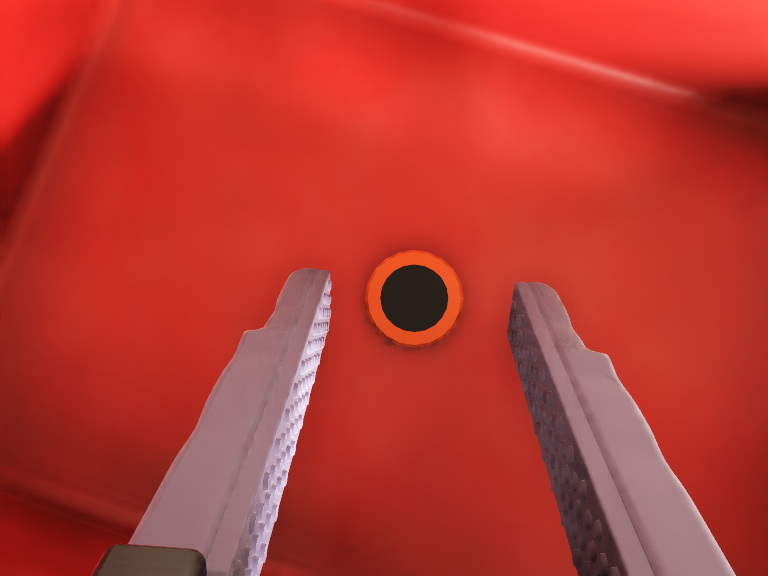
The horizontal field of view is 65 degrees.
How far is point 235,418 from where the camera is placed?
0.332 feet

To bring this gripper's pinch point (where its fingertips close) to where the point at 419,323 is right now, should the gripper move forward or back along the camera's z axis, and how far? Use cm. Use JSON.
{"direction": "forward", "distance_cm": 2.5}

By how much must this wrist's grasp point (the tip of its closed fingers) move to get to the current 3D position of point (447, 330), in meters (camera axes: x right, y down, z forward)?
(0.010, 0.010, 0.025)

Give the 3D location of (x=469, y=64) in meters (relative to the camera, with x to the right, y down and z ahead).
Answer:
(0.030, -0.077, 0.208)

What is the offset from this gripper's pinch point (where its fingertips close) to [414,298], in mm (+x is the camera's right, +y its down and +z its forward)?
(0, -1, 26)

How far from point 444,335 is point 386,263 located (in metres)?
0.030

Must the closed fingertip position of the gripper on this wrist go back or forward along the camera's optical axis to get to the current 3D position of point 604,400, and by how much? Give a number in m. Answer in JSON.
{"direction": "back", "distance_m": 0.057}

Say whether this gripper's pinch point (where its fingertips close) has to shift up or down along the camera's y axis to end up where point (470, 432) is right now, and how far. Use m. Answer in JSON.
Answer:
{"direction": "down", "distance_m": 0.042}

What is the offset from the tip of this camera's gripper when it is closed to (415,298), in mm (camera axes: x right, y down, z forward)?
(0, -1, 26)

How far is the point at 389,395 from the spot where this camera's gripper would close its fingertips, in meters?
0.041

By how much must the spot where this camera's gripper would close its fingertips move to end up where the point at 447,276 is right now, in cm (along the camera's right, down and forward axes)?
(1.1, -0.8, 2.7)

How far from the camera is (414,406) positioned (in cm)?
19.3

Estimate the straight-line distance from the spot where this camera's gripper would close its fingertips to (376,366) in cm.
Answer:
3.6

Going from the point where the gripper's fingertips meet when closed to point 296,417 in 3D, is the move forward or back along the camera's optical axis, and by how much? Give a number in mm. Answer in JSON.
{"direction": "back", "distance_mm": 47}

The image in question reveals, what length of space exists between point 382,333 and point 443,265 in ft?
0.097

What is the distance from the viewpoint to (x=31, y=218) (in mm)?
203

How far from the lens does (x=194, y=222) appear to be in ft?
0.663

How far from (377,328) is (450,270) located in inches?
1.19

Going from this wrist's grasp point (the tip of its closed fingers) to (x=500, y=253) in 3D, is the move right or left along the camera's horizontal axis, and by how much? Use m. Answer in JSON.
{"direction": "right", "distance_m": 0.029}

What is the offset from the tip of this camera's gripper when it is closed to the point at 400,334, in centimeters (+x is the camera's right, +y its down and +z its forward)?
(-0.5, 1.1, 2.5)
